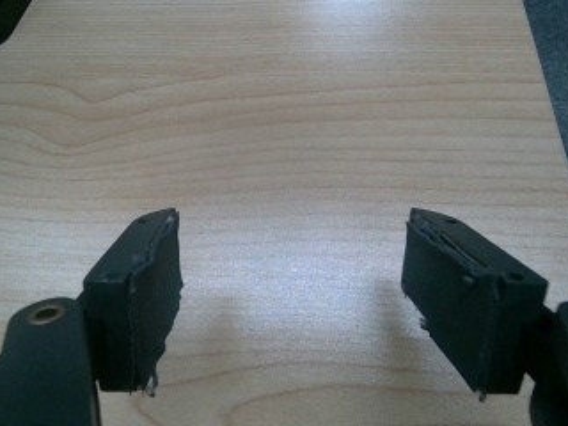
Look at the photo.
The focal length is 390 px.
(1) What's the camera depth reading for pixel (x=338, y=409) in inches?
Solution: 4.5 inches
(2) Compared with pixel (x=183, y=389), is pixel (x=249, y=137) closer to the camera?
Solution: nope
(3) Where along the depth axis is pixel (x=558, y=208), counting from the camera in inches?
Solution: 5.4 inches
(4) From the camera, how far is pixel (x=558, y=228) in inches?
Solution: 5.3 inches
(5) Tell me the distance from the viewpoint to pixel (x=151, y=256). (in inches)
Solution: 3.1 inches
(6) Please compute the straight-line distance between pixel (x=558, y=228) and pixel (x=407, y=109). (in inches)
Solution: 2.7 inches
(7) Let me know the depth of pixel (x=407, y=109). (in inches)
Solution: 6.3 inches
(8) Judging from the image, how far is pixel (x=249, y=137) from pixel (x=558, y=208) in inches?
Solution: 4.5 inches
